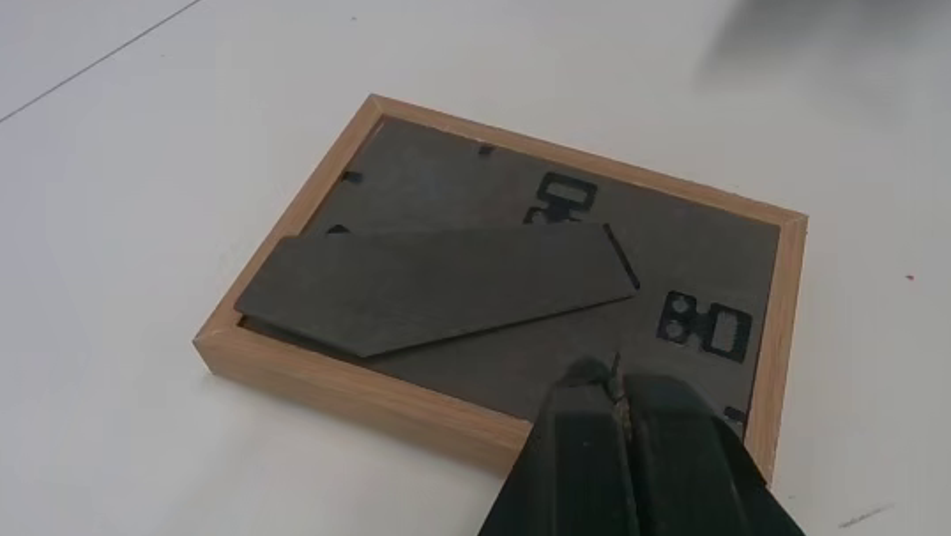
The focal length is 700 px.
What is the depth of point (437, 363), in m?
0.17
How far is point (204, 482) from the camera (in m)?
0.17
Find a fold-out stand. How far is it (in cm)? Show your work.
Location: (433, 283)
Opposite edges: (239, 301), (636, 283)
Span in the image = √((636 - 239)² + (301 - 283)²) = 397 px
True span ≈ 9.9 cm
Depth = focal length · true span / span in the image = 700 · 9.9 / 397 = 17.5 cm
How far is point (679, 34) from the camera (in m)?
0.29
